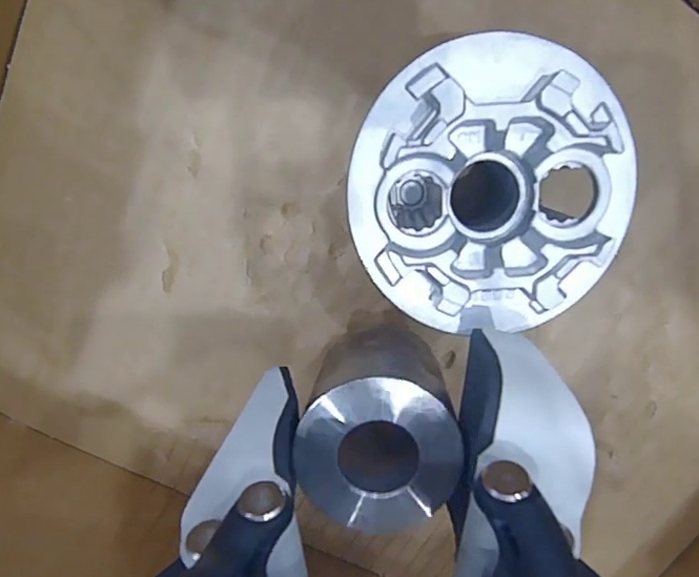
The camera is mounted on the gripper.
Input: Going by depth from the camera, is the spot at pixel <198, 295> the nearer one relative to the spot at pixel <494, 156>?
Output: No
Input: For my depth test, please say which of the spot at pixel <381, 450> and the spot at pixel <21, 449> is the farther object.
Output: spot at pixel <21, 449>
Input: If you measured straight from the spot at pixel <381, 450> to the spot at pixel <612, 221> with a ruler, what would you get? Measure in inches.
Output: 2.7
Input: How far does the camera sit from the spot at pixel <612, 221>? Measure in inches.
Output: 4.1
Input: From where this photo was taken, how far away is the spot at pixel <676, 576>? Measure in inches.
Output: 7.1
